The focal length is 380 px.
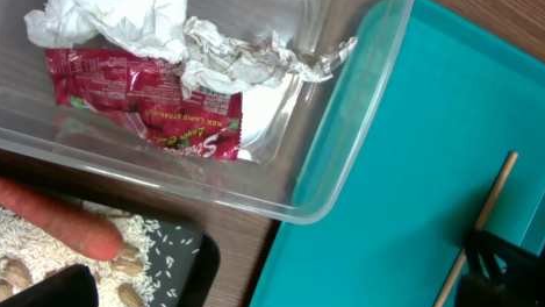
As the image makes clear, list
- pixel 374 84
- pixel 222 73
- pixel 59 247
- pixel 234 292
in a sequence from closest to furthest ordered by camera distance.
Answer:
1. pixel 374 84
2. pixel 222 73
3. pixel 59 247
4. pixel 234 292

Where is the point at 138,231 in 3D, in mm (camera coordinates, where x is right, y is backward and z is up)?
(-108, -306, -63)

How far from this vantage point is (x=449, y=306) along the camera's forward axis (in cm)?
41.1

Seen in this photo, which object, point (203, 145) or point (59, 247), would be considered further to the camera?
point (59, 247)

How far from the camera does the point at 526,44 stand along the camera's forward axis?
372mm

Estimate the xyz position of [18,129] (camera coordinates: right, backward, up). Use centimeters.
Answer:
(-17.9, -26.5, 1.7)

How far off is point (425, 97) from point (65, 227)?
319 millimetres

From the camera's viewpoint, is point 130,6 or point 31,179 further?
point 31,179

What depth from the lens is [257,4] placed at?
29.3 cm

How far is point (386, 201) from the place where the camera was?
1.191ft

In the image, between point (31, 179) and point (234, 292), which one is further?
point (234, 292)

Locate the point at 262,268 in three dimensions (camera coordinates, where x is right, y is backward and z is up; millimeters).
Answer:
(-10, -347, -105)

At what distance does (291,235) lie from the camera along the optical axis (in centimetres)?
34.4

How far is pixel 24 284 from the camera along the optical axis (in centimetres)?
28.8

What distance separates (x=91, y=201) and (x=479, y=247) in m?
0.357

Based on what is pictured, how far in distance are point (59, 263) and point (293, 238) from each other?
0.191 meters

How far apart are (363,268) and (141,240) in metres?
0.211

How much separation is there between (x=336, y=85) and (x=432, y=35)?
0.348 feet

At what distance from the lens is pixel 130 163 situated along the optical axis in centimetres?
28.2

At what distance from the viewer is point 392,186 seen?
0.361 m

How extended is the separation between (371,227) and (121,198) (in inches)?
8.97

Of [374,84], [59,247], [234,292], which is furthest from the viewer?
[234,292]

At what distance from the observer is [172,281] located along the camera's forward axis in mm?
324
